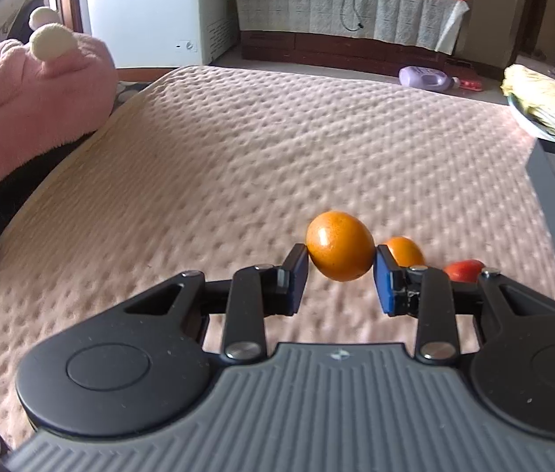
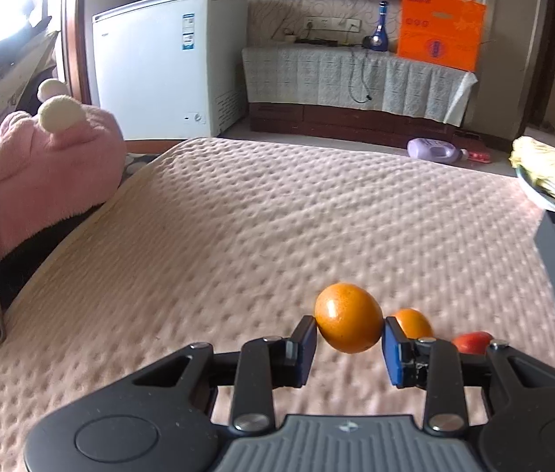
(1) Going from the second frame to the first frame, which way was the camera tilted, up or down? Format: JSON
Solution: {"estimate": "down"}
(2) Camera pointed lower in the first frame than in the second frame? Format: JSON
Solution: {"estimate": "yes"}
